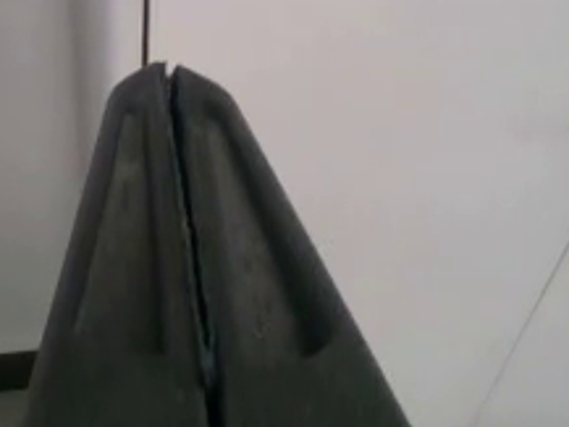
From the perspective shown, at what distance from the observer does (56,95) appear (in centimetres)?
79.0

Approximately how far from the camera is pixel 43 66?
76.1 cm

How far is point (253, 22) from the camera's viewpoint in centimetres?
38.5

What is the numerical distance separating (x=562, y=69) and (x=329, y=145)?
0.123 metres

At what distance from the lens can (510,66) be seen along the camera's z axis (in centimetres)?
45.6

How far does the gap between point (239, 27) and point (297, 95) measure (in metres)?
0.056

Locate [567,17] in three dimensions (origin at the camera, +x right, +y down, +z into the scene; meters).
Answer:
(0.133, -0.095, 0.440)

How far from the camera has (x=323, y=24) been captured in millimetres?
398

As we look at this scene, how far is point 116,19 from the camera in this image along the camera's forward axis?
370mm

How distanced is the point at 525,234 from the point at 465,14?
0.656 ft

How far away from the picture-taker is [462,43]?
0.433m

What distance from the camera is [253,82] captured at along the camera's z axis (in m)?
0.412

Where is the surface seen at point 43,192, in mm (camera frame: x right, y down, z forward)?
(-257, -20, 891)

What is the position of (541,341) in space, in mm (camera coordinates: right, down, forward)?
(182, 92, 692)

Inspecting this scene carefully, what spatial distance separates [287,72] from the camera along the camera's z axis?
0.414m
